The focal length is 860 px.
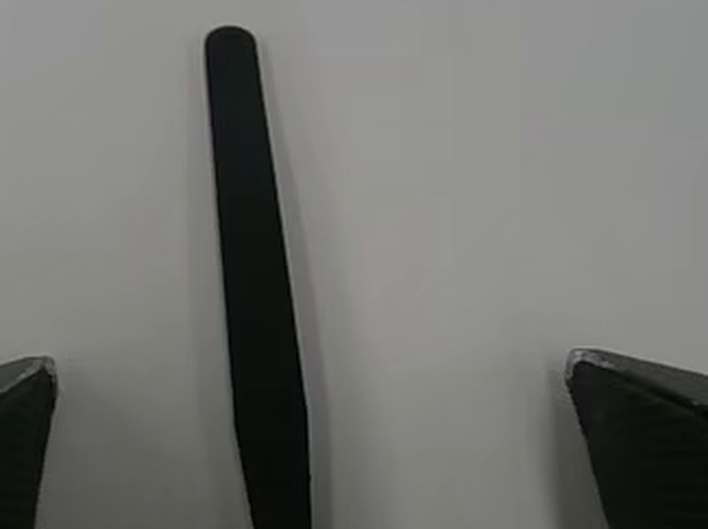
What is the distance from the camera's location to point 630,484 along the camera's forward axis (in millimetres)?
87

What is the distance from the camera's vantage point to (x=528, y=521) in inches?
4.01

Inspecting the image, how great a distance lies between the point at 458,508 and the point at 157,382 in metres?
0.04

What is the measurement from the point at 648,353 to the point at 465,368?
0.078ft

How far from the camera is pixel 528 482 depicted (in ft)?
0.34

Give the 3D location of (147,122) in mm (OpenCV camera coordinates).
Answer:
(-31, -21, 125)

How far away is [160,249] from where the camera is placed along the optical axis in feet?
0.37

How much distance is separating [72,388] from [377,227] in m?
0.05

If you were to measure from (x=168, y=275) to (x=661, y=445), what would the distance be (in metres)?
0.06

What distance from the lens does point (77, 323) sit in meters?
0.11

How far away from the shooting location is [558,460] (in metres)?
0.11

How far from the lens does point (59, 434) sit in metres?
0.10

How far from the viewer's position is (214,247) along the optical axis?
0.12 meters

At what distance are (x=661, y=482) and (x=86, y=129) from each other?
0.288 ft

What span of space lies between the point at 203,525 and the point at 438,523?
0.03m

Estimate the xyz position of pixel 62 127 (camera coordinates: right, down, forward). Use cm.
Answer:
(-4.3, -2.0, 12.2)

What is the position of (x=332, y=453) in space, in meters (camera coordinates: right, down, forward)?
(-0.003, 0.023, 0.103)

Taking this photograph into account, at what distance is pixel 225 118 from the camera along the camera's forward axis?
124 mm
